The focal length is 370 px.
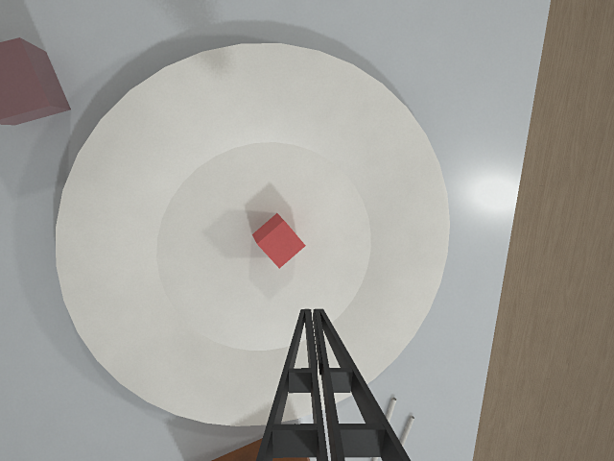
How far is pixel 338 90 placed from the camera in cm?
21.5

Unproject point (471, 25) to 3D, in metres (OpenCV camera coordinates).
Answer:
(0.102, -0.129, 0.242)

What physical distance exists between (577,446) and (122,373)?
1830mm

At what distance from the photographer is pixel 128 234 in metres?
0.205

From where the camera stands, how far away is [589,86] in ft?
3.545

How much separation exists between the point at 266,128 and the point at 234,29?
0.056 metres

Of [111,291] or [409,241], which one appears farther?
[409,241]

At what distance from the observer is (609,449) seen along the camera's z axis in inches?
60.34

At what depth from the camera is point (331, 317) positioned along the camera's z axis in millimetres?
262

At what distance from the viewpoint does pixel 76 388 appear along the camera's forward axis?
227mm

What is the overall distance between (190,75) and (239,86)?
26 mm

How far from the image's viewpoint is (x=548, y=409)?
4.519 ft

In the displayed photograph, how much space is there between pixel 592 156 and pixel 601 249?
0.311 m

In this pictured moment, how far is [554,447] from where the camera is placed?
4.726 ft

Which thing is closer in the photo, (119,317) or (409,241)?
(119,317)

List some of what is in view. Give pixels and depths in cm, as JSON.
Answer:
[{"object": "cube", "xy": [278, 240], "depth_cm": 21.5}, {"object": "plate", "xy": [200, 208], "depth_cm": 21.8}]

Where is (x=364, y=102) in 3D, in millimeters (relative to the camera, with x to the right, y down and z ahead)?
(33, -75, 221)
